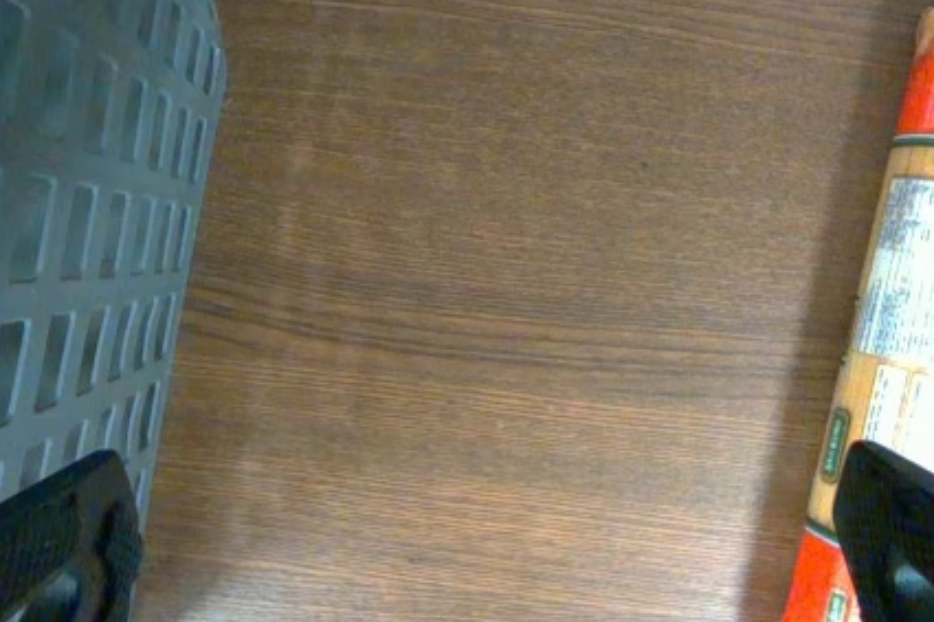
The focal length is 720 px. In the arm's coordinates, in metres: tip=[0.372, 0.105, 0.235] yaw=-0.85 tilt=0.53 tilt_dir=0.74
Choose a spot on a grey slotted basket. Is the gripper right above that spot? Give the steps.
Grey slotted basket: at (7, 47)
Going straight down, the gripper lands at: (496, 343)
Offset right in the image ≈ -0.121 m
Offset up in the image ≈ 0.086 m
Image right, in the arm's axes = (cos(yaw), sin(yaw)) = (cos(-0.85), sin(-0.85)) = (0.660, -0.751)
Image up, in the arm's axes = (-sin(yaw), cos(yaw)) = (0.751, 0.660)
Move = offset right × image right + offset up × image up = -0.121 × (0.660, -0.751) + 0.086 × (0.751, 0.660) = (-0.015, 0.148) m
Goal = tip + move = (0.372, 0.105) + (-0.015, 0.148) = (0.357, 0.253) m
Length of the move = √((-0.015)² + 0.148²) = 0.149 m
Lined up (within 0.02 m)? 0.149 ≥ 0.02, so no
